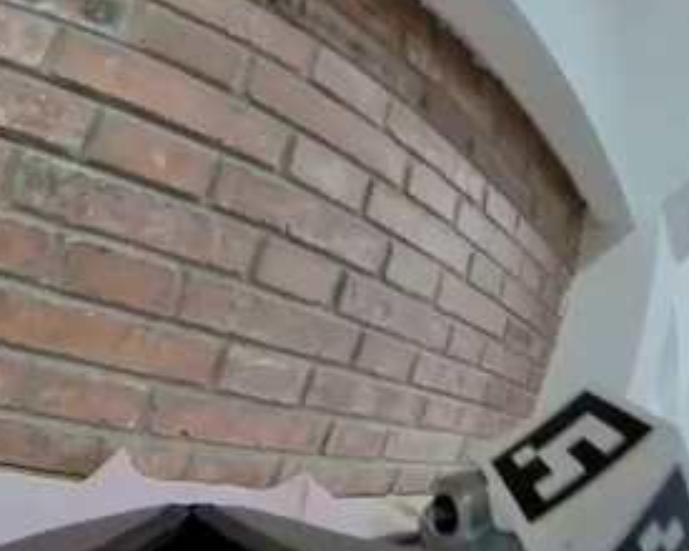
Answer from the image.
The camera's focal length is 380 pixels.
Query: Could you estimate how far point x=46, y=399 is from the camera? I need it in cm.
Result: 24.3 centimeters or so.
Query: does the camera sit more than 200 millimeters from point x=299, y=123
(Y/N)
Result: Y
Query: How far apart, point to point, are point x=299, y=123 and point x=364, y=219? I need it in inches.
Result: It comes to 5.3 inches.
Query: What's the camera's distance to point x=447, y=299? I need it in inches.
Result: I'd say 23.5 inches.
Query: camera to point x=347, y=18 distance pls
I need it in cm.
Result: That's 44.3 centimeters.
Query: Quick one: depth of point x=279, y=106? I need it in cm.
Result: I'd say 38.6 centimeters.
